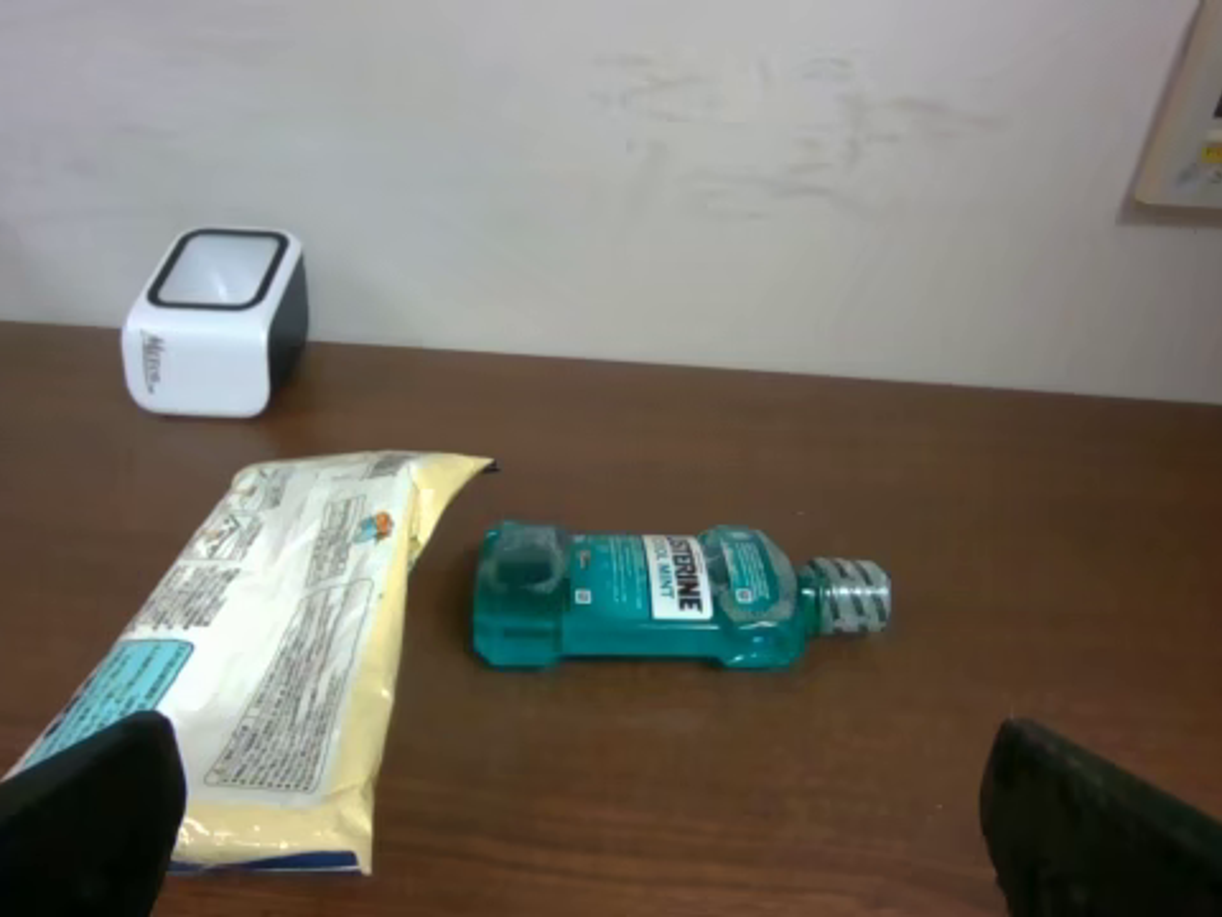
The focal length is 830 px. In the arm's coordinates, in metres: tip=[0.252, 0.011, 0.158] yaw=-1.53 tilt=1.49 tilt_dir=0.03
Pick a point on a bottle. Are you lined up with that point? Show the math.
Bottle: at (701, 597)
Going straight down, the gripper lands: below the picture
Offset right in the picture ≈ 0.054 m
Offset up in the picture ≈ 0.198 m
Picture right, in the arm's axes = (cos(yaw), sin(yaw)) = (cos(-1.53), sin(-1.53)) = (0.041, -0.999)
Picture up, in the arm's axes = (-sin(yaw), cos(yaw)) = (0.999, 0.041)
Move = offset right × picture right + offset up × picture up = 0.054 × (0.041, -0.999) + 0.198 × (0.999, 0.041) = (0.200, -0.046) m
New position = tip + move = (0.252, 0.011) + (0.200, -0.046) = (0.452, -0.035) m
Length of the move = √(0.200² + (-0.046)²) = 0.205 m
Lined up (within 0.02 m)? 0.205 ≥ 0.02, so no
